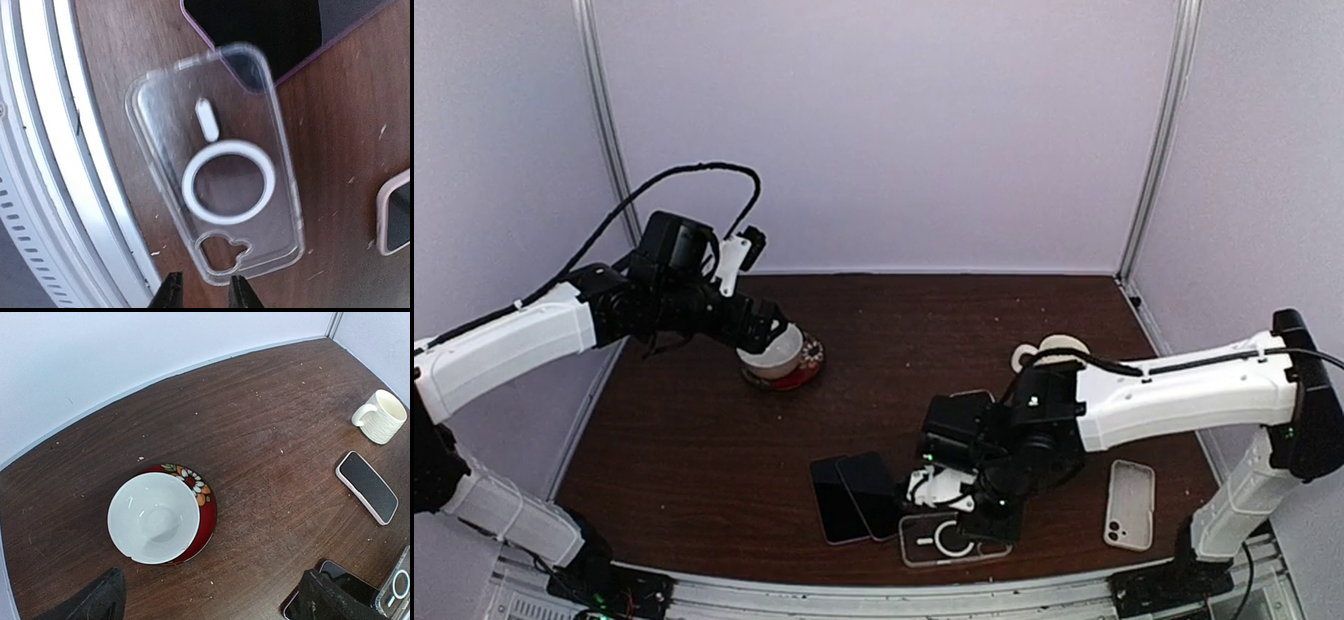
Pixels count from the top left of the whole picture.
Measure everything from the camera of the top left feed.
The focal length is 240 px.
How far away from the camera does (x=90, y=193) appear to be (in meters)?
0.15

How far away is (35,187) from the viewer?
0.14 meters

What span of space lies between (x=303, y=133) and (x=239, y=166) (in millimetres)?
45

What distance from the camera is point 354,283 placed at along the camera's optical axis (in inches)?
7.26

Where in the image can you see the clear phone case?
(217, 196)

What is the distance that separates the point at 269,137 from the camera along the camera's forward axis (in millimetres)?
140

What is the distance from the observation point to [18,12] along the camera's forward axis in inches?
4.29

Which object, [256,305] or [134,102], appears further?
[134,102]

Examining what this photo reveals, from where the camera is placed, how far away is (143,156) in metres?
0.14

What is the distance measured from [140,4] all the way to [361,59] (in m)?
0.14

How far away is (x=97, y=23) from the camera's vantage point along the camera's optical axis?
0.386ft

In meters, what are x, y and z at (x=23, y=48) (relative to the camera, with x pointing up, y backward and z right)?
(0.070, -0.118, -0.118)

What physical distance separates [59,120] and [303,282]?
226mm

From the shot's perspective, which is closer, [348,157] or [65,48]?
[65,48]

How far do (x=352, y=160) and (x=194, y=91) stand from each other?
114 mm

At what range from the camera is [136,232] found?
15.8cm

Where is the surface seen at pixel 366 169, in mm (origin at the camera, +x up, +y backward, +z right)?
(-11, -147, 116)

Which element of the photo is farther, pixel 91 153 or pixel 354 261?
pixel 354 261

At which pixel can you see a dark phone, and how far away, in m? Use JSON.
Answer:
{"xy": [278, 25], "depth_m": 0.116}
